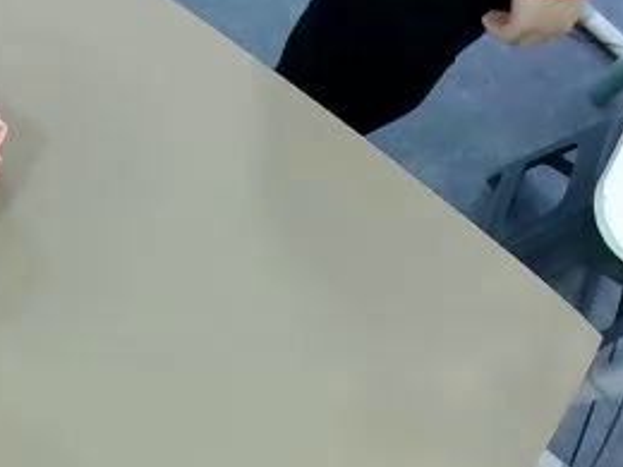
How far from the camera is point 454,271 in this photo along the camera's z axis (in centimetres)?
72.1

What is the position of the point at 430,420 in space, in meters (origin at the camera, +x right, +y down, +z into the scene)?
(0.097, 0.146, 0.676)

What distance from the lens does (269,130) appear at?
0.710 meters

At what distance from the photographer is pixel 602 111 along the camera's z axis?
2.006 meters

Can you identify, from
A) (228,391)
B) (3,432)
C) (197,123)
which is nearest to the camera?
(3,432)

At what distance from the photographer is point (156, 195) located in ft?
2.180

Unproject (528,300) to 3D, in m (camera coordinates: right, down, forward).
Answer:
(0.189, 0.055, 0.736)

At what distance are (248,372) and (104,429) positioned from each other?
0.116 m

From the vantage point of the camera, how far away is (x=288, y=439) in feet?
2.093

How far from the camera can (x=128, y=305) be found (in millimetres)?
632

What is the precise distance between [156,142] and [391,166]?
19.9 cm

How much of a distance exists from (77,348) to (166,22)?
0.941 feet

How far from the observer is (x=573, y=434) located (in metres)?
1.720

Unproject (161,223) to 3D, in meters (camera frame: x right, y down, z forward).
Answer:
(-0.114, -0.008, 0.658)

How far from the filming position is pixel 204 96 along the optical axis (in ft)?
2.304

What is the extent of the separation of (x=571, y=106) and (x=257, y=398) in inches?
61.18

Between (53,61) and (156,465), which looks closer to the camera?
(156,465)

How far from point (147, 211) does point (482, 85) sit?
140.2 cm

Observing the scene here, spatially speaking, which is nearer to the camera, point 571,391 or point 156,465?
point 156,465

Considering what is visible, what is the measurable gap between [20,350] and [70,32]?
0.882 ft

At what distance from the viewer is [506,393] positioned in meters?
0.703

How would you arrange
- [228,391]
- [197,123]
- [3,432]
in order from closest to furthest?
[3,432] < [228,391] < [197,123]

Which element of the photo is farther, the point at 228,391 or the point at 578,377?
the point at 578,377
